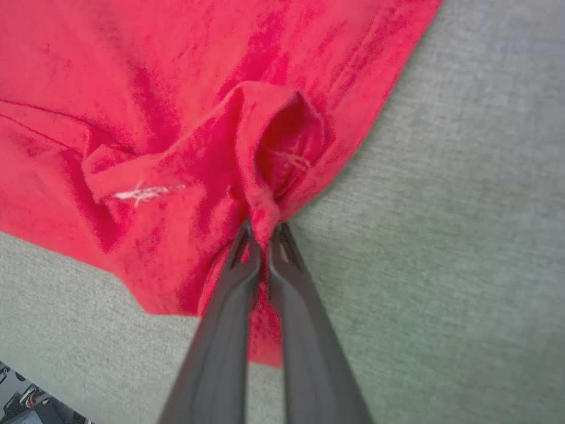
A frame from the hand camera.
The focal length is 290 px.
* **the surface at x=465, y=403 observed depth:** 4.1 in.
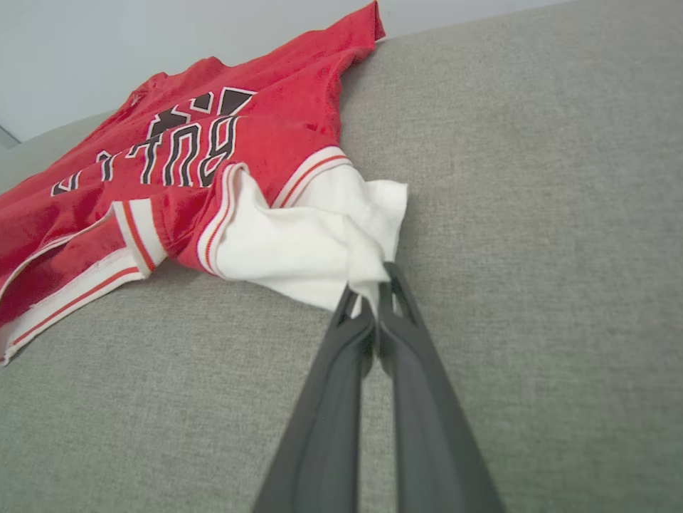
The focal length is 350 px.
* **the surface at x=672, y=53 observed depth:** 7.5 in.
